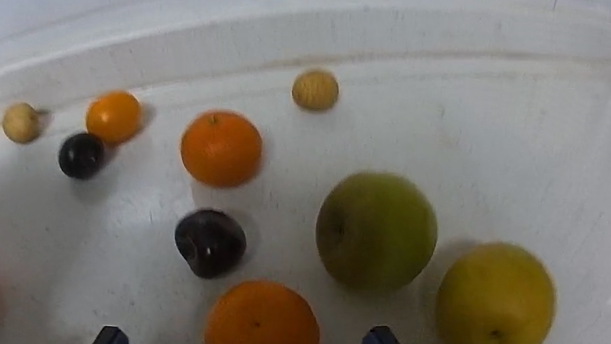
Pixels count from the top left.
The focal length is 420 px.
Input: To place a cup beside the dark plum on the side away from the green apple, should it go left or right of the dark plum in the image?
Output: left
Input: If someone pokes the left side of the green apple from the camera's perspective, does it slide closer or farther with respect to the dark plum?
Output: farther
